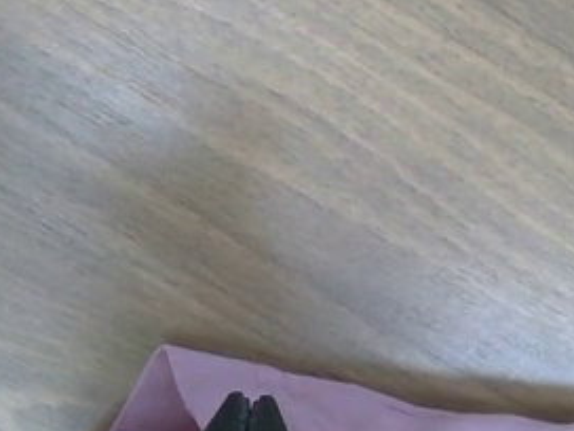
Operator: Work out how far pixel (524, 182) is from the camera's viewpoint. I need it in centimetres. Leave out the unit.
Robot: 20.5
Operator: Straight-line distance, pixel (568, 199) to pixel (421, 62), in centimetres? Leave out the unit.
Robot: 5.0
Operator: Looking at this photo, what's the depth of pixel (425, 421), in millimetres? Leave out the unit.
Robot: 204
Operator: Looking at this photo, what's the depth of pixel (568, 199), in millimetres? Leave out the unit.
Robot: 206
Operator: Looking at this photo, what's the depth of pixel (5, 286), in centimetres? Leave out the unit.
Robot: 19.2
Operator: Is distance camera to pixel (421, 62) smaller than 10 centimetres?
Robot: no
